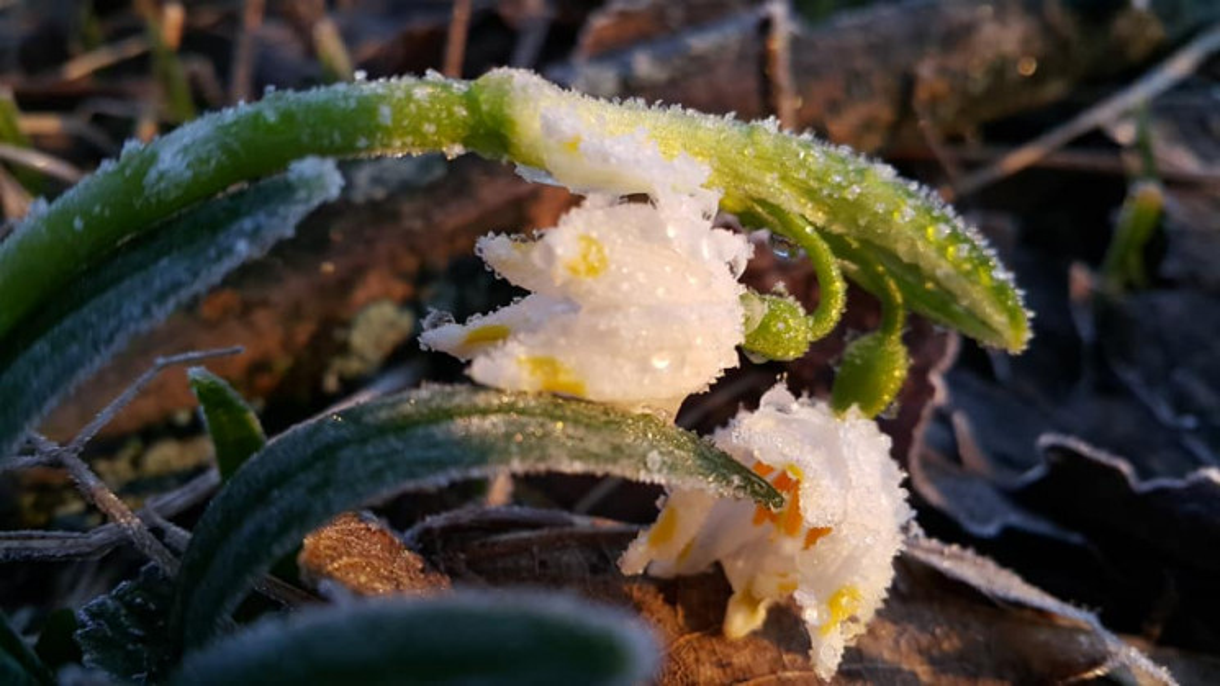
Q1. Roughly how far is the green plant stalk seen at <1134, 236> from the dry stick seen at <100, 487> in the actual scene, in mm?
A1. Around 116 mm.

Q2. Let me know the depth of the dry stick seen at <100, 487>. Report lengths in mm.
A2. Estimated at 119 mm.

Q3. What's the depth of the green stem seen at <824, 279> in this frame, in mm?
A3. 116 mm.

